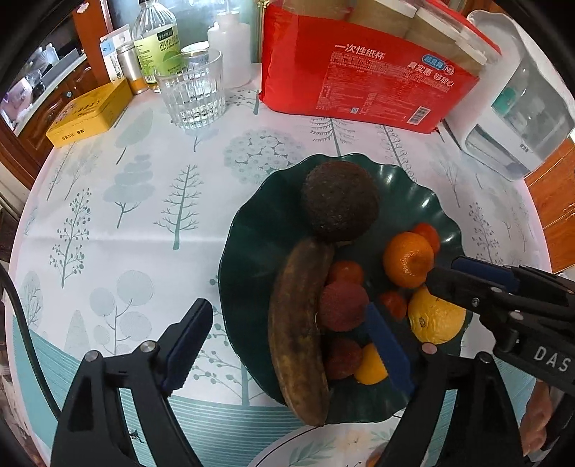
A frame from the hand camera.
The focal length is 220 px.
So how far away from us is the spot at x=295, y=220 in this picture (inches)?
7.5 inches
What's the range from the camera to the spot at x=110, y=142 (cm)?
22.4 centimetres
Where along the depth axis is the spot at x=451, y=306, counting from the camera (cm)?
13.2 centimetres
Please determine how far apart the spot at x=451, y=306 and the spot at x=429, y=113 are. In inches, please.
10.5 inches
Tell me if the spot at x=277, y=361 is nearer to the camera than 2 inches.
No
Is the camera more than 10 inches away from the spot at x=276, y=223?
No
